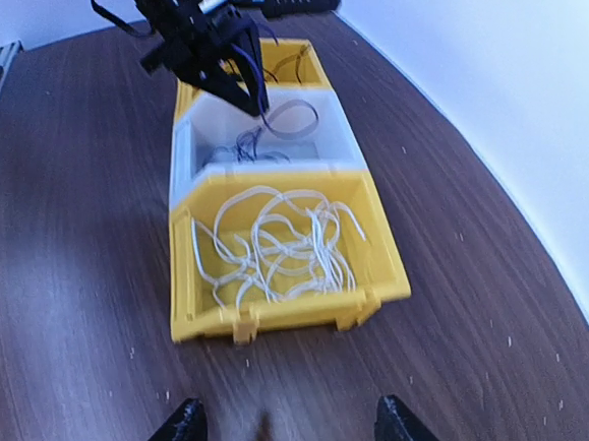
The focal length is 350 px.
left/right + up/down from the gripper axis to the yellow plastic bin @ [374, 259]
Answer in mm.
Right by 70 mm, down by 43 mm.
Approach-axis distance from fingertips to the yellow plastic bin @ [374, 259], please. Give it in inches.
Approx. 7 in.
